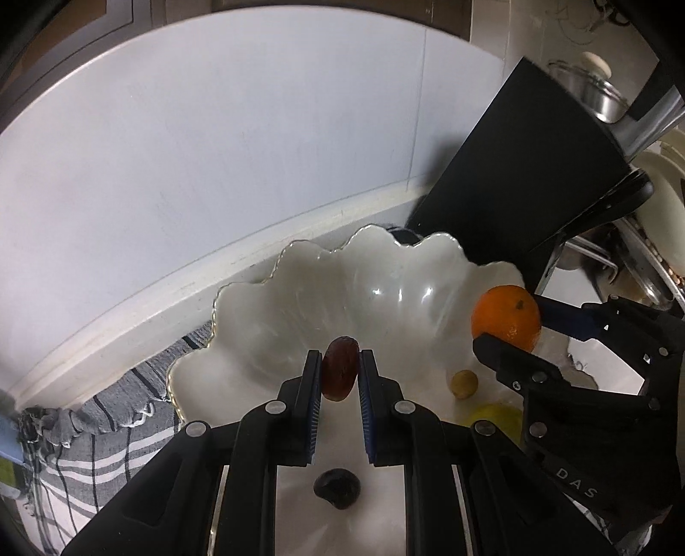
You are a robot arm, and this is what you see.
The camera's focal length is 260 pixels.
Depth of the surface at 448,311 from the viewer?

20.8 centimetres

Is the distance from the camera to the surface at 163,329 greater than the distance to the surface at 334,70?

yes

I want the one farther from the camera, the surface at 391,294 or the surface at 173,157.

the surface at 391,294

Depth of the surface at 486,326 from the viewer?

12.8 centimetres

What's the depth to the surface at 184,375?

13.1 centimetres

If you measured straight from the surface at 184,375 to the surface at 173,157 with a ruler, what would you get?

14.0 centimetres

